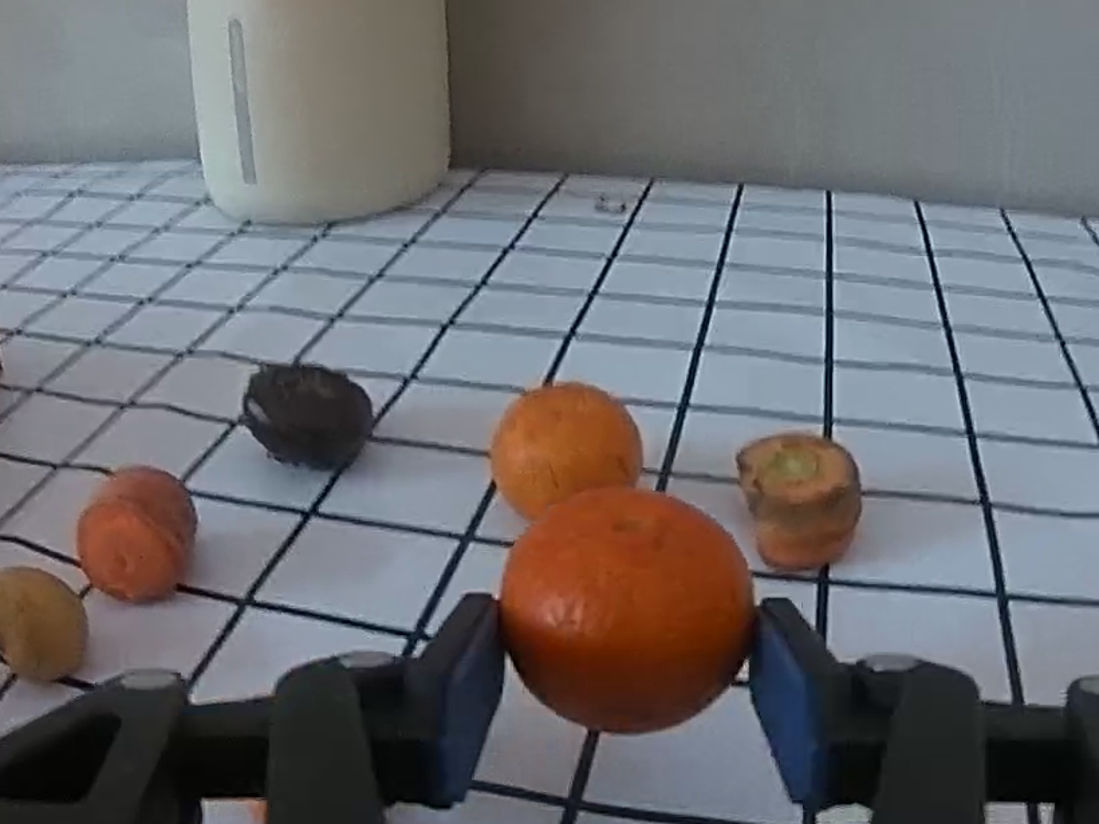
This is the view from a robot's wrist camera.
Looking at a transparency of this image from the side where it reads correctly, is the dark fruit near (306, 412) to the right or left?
left
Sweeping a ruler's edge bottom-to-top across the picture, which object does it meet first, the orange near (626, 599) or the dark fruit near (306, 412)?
the orange
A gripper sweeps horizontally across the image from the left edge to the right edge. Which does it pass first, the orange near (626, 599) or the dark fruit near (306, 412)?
the dark fruit
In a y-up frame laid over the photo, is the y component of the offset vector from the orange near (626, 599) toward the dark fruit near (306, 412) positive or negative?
positive
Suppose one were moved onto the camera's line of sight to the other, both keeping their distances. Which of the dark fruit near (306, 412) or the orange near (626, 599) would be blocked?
the dark fruit
